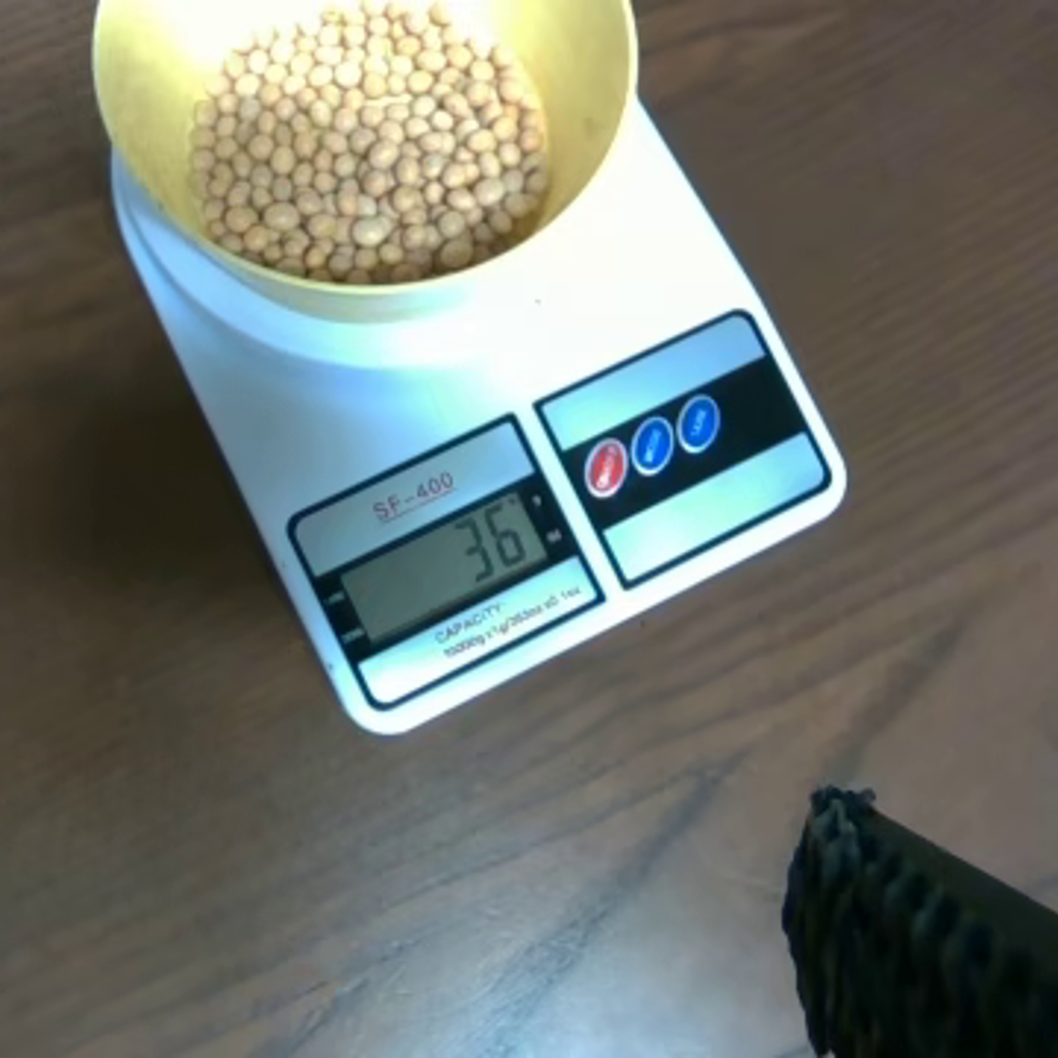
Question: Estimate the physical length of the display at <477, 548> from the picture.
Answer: 2.0 in

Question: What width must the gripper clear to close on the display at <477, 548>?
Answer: 0.8 in

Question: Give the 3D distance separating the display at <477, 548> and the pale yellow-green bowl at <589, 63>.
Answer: 4.7 in

